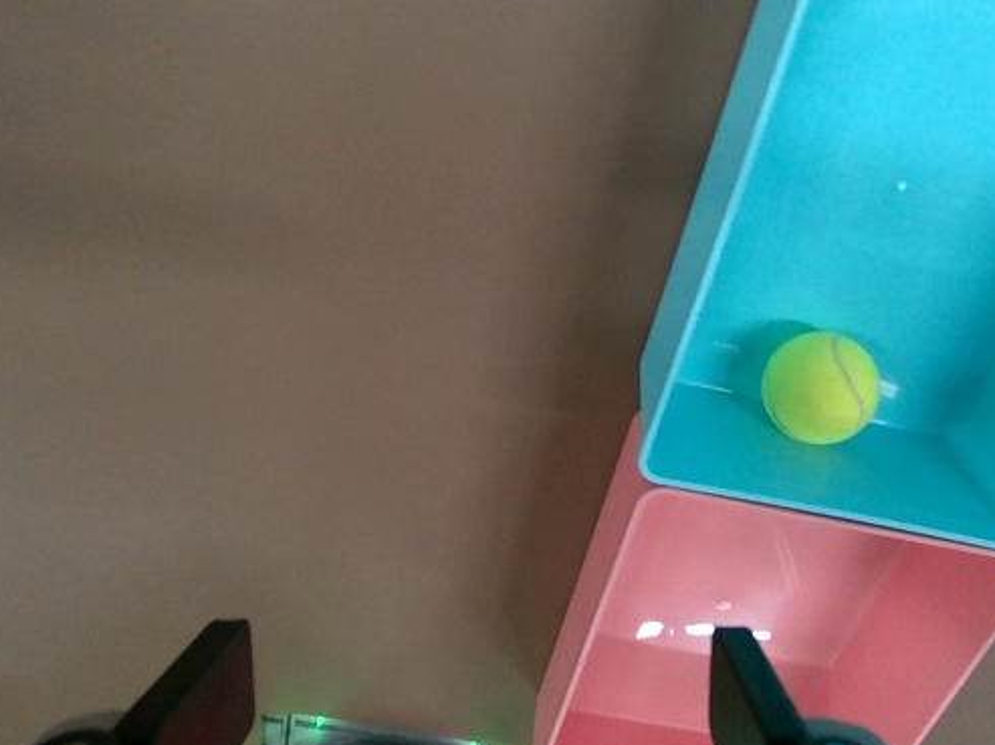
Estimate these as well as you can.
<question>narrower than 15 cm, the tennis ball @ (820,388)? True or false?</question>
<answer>True.</answer>
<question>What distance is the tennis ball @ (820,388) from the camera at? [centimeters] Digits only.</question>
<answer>44.1</answer>
